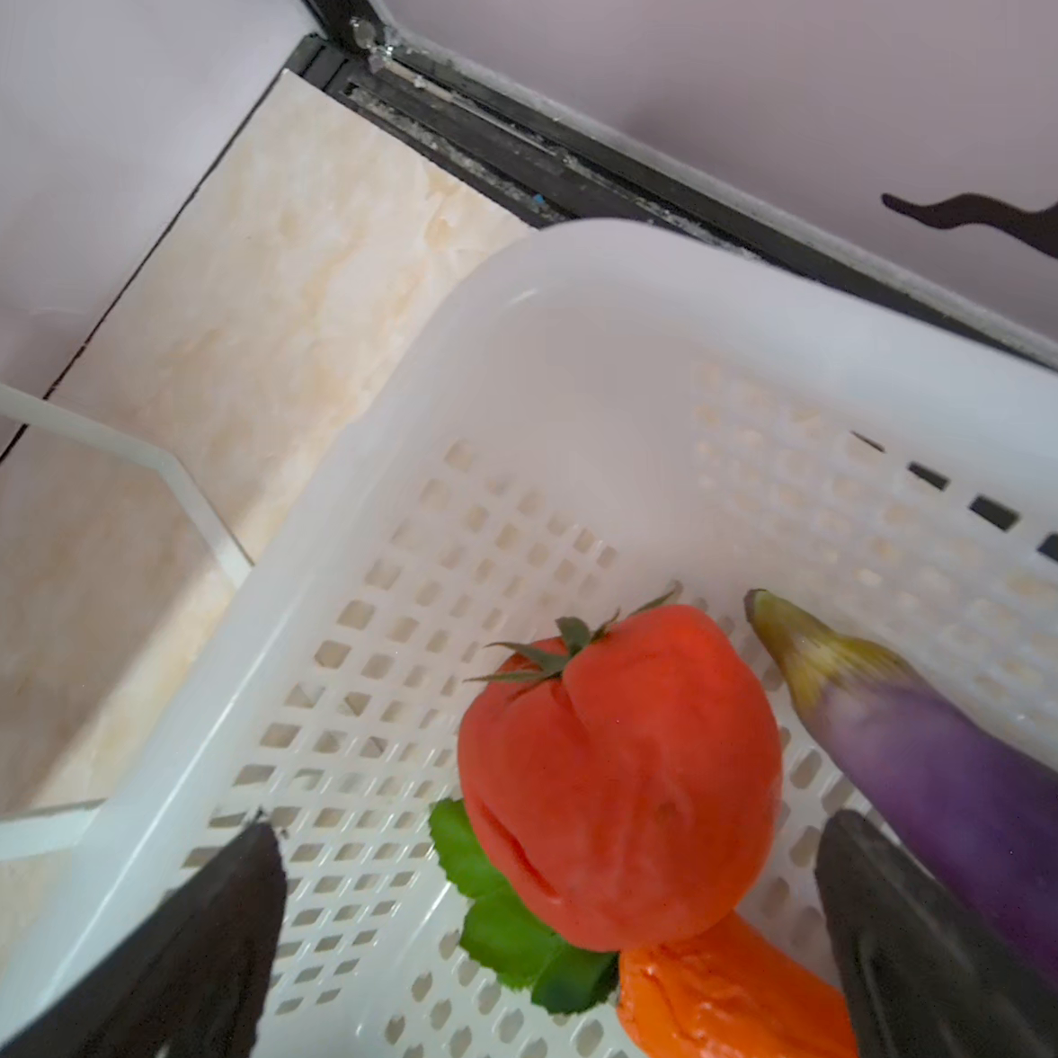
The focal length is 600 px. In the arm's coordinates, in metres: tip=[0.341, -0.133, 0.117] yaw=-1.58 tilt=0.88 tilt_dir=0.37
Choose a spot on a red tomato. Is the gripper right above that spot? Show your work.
Red tomato: pixel (618, 776)
Going straight down, the gripper lands at: (583, 831)
Error right in the image ≈ 0.006 m
Error up in the image ≈ 0.008 m
Image right, in the arm's axes = (cos(yaw), sin(yaw)) = (cos(-1.58), sin(-1.58)) = (-0.009, -1.000)
Image up, in the arm's axes = (-sin(yaw), cos(yaw)) = (1.000, -0.009)
Move = error right × image right + error up × image up = 0.006 × (-0.009, -1.000) + 0.008 × (1.000, -0.009) = (0.008, -0.006) m
Goal = tip + move = (0.341, -0.133) + (0.008, -0.006) = (0.349, -0.139) m
Length of the move = √(0.008² + (-0.006)²) = 0.010 m
Lined up (within 0.02 m)? 0.010 < 0.02, so yes
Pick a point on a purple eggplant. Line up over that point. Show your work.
Purple eggplant: pixel (1021, 832)
Going straight down, the gripper lands at: (583, 831)
Error right in the image ≈ 0.075 m
Error up in the image ≈ -0.002 m
Image right, in the arm's axes = (cos(yaw), sin(yaw)) = (cos(-1.58), sin(-1.58)) = (-0.009, -1.000)
Image up, in the arm's axes = (-sin(yaw), cos(yaw)) = (1.000, -0.009)
Move = error right × image right + error up × image up = 0.075 × (-0.009, -1.000) + (-0.002) × (1.000, -0.009) = (-0.003, -0.075) m
Goal = tip + move = (0.341, -0.133) + (-0.003, -0.075) = (0.338, -0.208) m
Length of the move = √((-0.003)² + (-0.075)²) = 0.075 m
Lined up to begin with (within 0.02 m)? 0.075 ≥ 0.02, so no
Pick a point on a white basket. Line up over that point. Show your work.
White basket: pixel (554, 347)
Going straight down, the gripper lands at: (583, 831)
Error right in the image ≈ 0.000 m
Error up in the image ≈ 0.087 m
Image right, in the arm's axes = (cos(yaw), sin(yaw)) = (cos(-1.58), sin(-1.58)) = (-0.009, -1.000)
Image up, in the arm's axes = (-sin(yaw), cos(yaw)) = (1.000, -0.009)
Move = error right × image right + error up × image up = 0.000 × (-0.009, -1.000) + 0.087 × (1.000, -0.009) = (0.087, -0.001) m
Goal = tip + move = (0.341, -0.133) + (0.087, -0.001) = (0.428, -0.134) m
Length of the move = √(0.087² + (-0.001)²) = 0.087 m
Lined up to begin with (within 0.02 m)? 0.087 ≥ 0.02, so no
